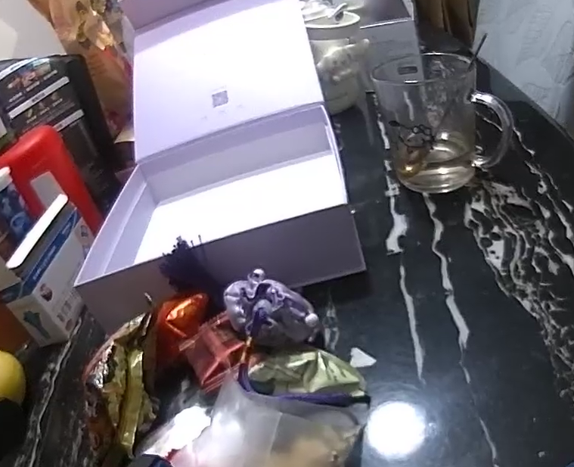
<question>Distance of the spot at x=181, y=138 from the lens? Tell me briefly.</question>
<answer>520 millimetres, roughly.</answer>
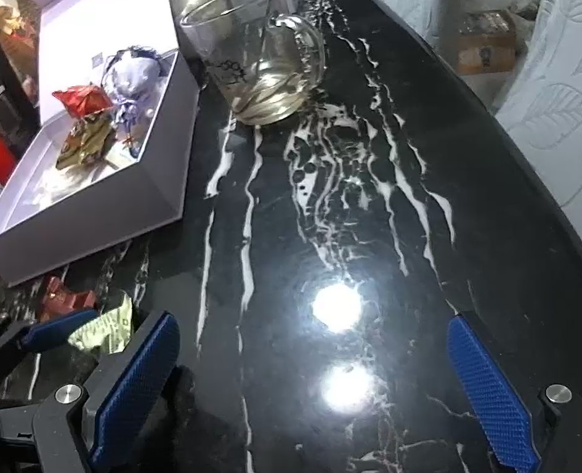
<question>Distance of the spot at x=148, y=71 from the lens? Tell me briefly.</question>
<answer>333 millimetres, roughly.</answer>
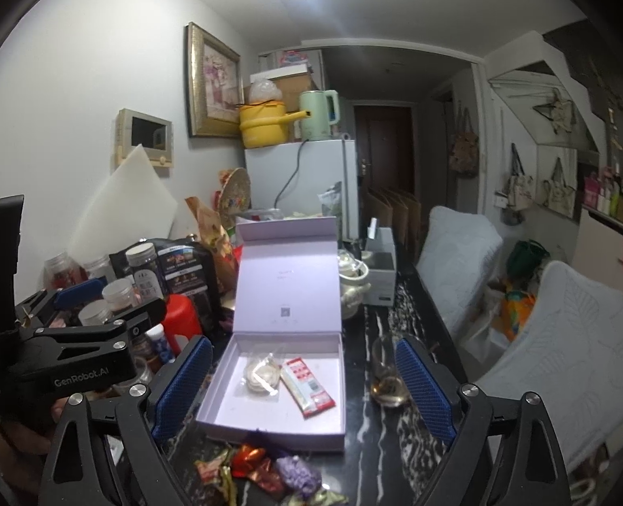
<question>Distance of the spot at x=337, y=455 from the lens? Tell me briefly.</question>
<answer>278 millimetres, roughly.</answer>
